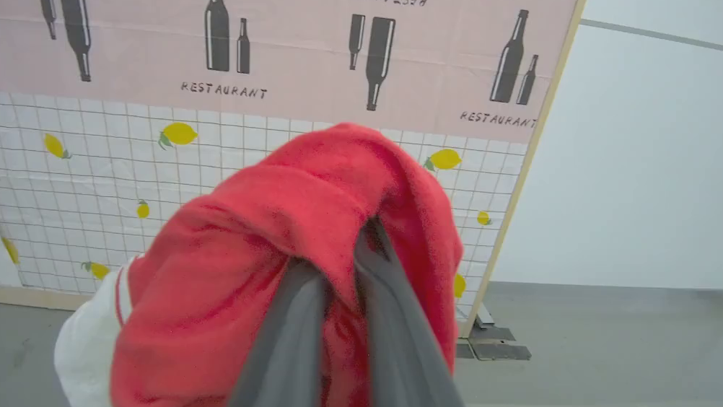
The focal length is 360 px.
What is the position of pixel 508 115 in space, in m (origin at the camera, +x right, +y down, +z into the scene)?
(0.322, -0.197, 0.789)

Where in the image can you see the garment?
(273, 247)

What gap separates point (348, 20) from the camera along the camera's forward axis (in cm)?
65.8

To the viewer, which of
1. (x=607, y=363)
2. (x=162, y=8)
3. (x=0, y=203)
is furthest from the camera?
(x=607, y=363)

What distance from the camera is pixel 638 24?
35.80 inches

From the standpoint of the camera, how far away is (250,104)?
0.709 metres

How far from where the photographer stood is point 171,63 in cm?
65.0

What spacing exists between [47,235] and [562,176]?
142.7cm

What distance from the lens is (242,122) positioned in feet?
2.377

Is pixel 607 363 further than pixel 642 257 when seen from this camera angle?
No

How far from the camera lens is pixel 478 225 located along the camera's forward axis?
0.917 metres

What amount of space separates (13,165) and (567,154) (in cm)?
143.9

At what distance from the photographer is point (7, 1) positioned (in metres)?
0.554

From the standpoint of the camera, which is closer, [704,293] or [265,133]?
[265,133]

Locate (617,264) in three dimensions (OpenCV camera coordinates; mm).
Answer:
(885, 209, 1286)

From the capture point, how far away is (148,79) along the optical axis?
0.658 m

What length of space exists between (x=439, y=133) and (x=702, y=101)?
850 millimetres

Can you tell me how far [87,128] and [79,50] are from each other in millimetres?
163
